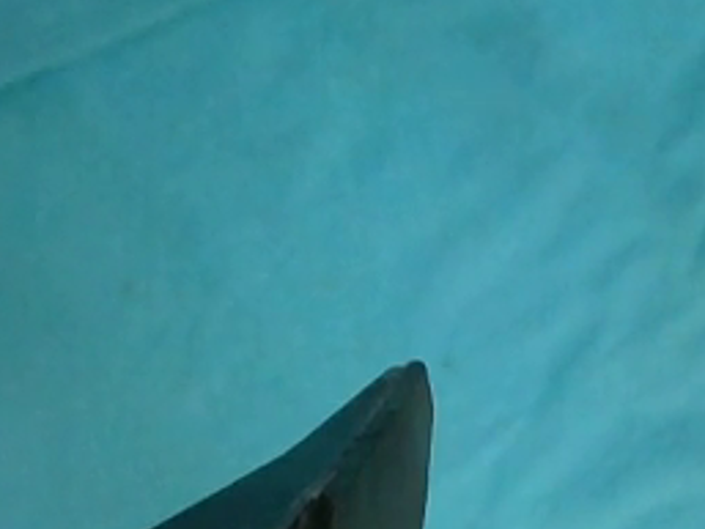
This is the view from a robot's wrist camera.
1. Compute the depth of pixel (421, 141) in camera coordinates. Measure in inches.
9.0in
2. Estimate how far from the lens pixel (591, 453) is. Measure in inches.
10.7in
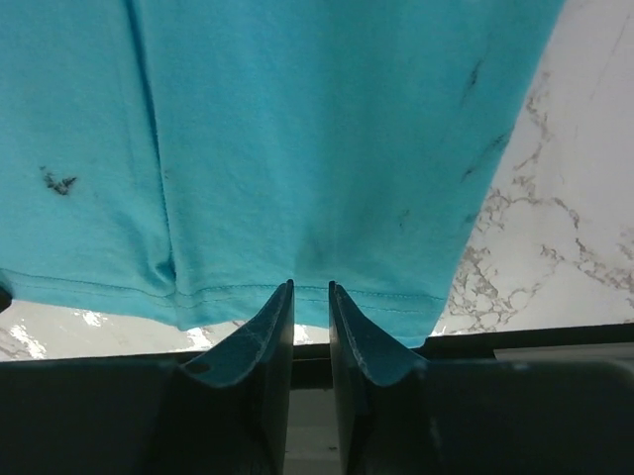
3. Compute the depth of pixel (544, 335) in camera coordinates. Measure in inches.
7.2in
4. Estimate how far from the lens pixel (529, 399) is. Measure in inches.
1.2in
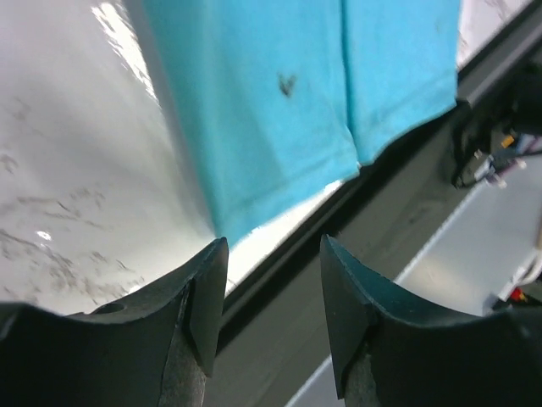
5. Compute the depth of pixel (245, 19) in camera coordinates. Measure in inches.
5.4in
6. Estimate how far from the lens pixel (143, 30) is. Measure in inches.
4.7in
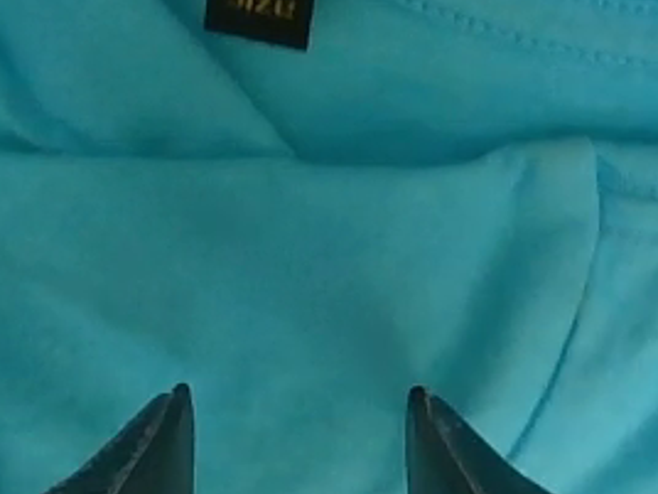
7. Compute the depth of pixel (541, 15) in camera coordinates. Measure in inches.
5.6in
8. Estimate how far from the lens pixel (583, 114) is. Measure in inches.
5.8in
